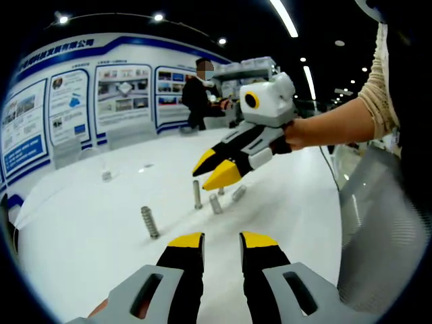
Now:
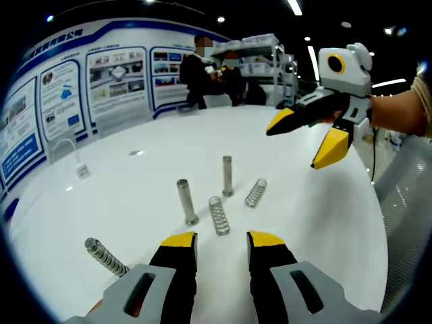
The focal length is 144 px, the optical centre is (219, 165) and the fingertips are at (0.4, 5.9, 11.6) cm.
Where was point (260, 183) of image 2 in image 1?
[242, 188]
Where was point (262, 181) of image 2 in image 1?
[244, 186]
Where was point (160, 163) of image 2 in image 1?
[171, 175]
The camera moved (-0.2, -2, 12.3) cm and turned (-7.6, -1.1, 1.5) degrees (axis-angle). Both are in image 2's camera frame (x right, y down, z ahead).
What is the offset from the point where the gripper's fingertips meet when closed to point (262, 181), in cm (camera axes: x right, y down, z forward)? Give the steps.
Match in image 1: (244, 186)
Lens distortion: too large to triangulate
Depth ~ 20.9 cm
Right of the camera ~ 6.6 cm
Down from the camera ~ 2.4 cm
Offset = (right, down, depth) - fingertips = (6.6, 2.4, 20.9) - (0.4, 5.9, 11.6) = (6.2, -3.5, 9.3) cm
Between the fingers? no
